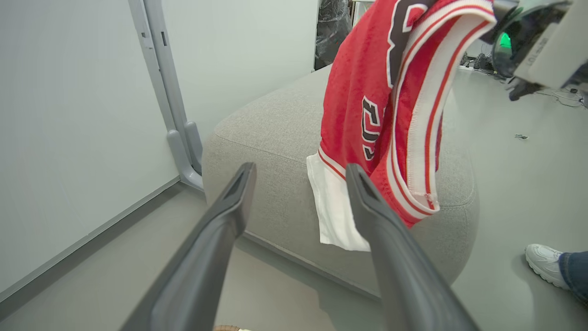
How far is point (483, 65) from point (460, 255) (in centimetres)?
292.0

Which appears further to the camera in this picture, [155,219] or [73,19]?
[155,219]

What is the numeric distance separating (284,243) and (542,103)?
7.726ft

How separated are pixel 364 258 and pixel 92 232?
643 mm

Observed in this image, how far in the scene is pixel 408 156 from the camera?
0.177 meters

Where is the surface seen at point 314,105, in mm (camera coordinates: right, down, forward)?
(46, -121, 517)

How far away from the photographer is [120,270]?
531 mm

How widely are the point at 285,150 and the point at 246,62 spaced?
0.600 meters

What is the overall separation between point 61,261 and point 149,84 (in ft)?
1.672

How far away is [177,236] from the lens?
0.619 metres

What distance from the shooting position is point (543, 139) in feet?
3.757

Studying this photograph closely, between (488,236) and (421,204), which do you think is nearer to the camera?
(421,204)

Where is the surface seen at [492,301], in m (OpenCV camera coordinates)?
(0.462, 0.336, 0.494)

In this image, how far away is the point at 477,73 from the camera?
7.570 ft

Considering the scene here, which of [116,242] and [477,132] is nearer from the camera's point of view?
[116,242]

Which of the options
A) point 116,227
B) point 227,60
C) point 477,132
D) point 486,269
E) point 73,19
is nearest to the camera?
point 73,19

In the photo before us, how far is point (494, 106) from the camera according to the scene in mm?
1515

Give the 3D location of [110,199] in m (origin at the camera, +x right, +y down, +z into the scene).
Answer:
(-0.471, 0.106, 0.553)

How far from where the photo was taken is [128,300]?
0.475m

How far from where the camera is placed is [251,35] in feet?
2.760

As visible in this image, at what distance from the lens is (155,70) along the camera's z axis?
0.572 m

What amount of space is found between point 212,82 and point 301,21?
0.651 meters

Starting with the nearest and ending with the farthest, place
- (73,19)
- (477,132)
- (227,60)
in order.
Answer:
(73,19)
(227,60)
(477,132)
